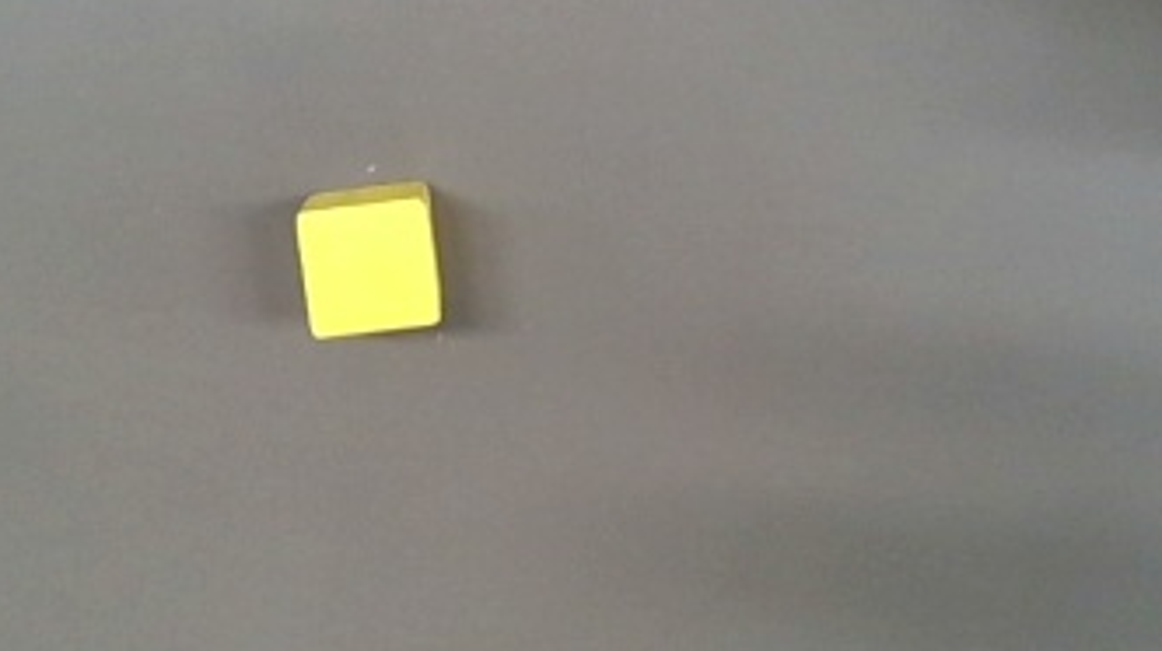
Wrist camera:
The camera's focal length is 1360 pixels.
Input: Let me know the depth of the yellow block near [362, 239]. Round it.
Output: approx. 51 centimetres
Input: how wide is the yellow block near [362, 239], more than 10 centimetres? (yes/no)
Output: no
